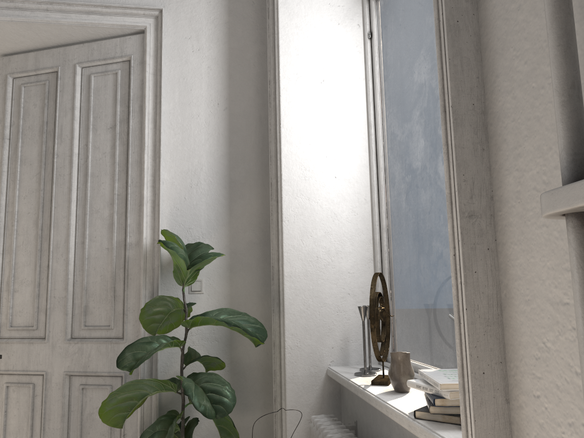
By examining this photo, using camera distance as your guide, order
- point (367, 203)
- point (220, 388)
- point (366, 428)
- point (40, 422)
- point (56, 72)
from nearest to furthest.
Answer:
point (366, 428) → point (220, 388) → point (367, 203) → point (40, 422) → point (56, 72)

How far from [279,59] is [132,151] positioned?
38.0 inches

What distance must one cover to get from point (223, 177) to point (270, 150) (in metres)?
0.37

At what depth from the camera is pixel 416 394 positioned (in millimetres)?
1706

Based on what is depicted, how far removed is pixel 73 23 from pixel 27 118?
66 centimetres

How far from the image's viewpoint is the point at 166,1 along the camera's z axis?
295 cm

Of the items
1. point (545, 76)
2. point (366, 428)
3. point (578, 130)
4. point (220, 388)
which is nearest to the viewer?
point (578, 130)

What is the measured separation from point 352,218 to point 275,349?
0.76 m

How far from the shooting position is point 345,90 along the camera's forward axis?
104 inches

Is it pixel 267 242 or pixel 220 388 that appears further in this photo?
pixel 267 242

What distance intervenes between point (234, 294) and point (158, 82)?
1258 mm

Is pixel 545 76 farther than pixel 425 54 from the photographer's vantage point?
No

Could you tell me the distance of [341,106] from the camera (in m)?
2.62

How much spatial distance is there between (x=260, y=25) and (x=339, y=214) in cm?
130

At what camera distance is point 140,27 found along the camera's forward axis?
290 centimetres

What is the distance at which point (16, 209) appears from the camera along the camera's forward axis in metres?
3.00

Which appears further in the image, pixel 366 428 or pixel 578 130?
pixel 366 428

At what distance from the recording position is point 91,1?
113 inches

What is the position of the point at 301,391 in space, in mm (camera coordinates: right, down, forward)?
(47, 794, 2387)

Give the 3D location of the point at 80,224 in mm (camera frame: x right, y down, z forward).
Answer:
(-1201, 6, 2874)

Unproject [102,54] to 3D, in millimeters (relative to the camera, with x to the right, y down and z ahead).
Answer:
(-1109, -991, 2966)

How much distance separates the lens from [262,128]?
2923 millimetres

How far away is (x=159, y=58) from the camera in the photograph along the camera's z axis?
9.38ft
